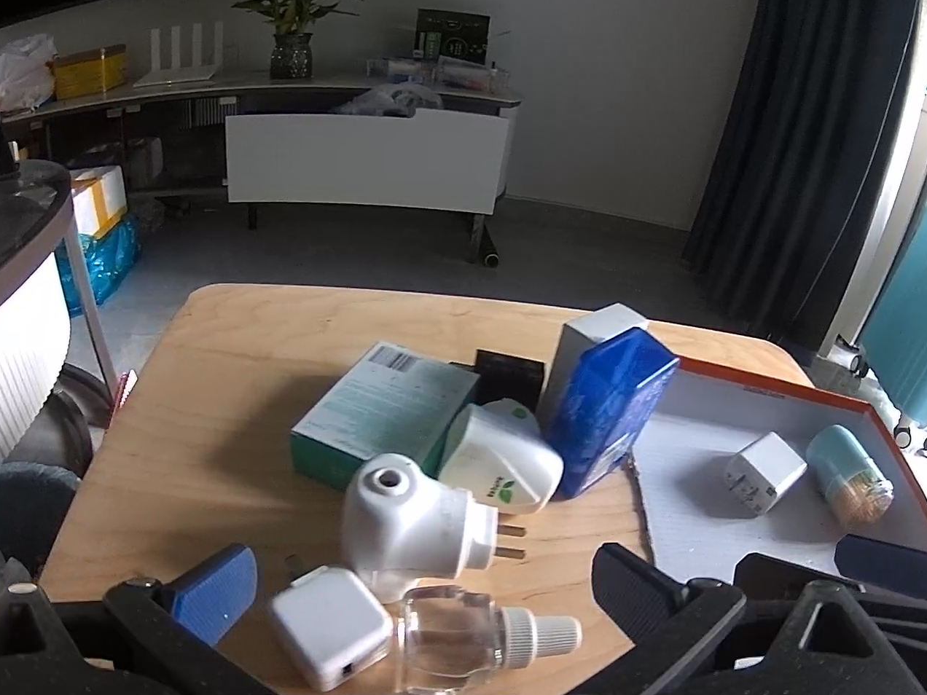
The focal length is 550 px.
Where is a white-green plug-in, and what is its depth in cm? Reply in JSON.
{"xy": [501, 468], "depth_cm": 25.2}
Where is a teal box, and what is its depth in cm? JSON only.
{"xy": [381, 406], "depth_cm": 28.8}
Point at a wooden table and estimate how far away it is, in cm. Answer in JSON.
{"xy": [195, 438], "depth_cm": 29.8}
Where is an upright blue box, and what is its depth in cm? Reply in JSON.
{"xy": [611, 413], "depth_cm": 24.7}
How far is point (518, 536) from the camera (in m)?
0.272
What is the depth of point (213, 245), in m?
1.284
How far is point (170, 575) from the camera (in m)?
0.230
